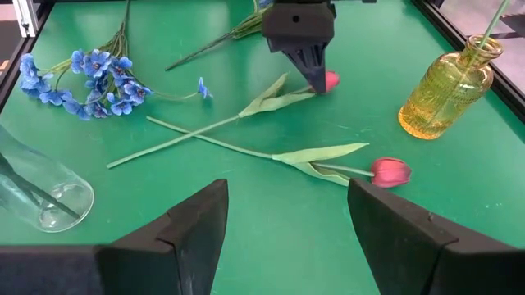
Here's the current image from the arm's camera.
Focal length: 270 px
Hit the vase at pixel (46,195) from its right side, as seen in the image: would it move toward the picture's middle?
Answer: no
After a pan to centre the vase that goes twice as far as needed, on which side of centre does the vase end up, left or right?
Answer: right
